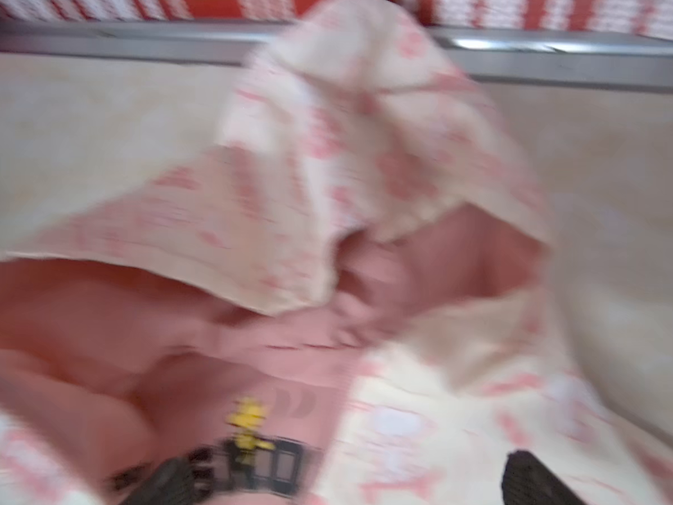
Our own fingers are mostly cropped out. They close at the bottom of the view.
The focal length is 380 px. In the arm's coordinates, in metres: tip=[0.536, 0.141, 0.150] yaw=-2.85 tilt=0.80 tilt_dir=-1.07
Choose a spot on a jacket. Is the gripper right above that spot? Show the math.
Jacket: at (442, 468)
Where the gripper would land: (388, 447)
Offset right in the picture ~ 0.027 m
Offset up in the picture ~ -0.008 m
Picture right, in the arm's axes = (cos(yaw), sin(yaw)) = (cos(-2.85), sin(-2.85)) = (-0.958, -0.287)
Picture up, in the arm's axes = (-sin(yaw), cos(yaw)) = (0.287, -0.958)
Move = offset right * picture right + offset up * picture up = 0.027 * (-0.958, -0.287) + (-0.008) * (0.287, -0.958) = (-0.028, 0.000) m
Goal = tip + move = (0.536, 0.141) + (-0.028, 0.000) = (0.508, 0.141) m
Length of the move = sqrt((-0.028)**2 + 0.000**2) = 0.028 m
Lined up (within 0.02 m)? 0.028 >= 0.02, so no
